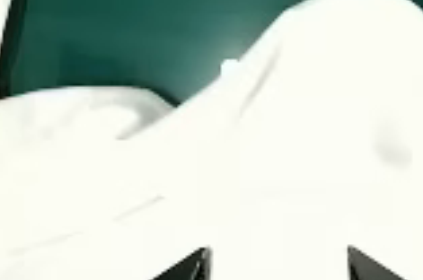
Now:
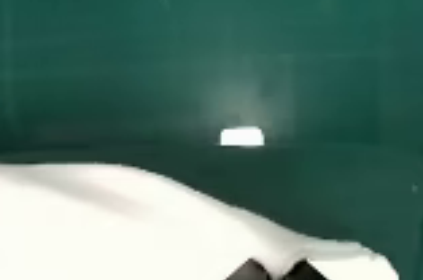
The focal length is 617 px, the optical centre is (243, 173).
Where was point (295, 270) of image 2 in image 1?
on the gripper
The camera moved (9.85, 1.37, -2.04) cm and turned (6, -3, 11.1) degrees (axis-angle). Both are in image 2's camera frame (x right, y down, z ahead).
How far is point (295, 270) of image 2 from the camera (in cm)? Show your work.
In image 1: it moves with the camera, so can't triangulate
Depth ≈ 15.1 cm
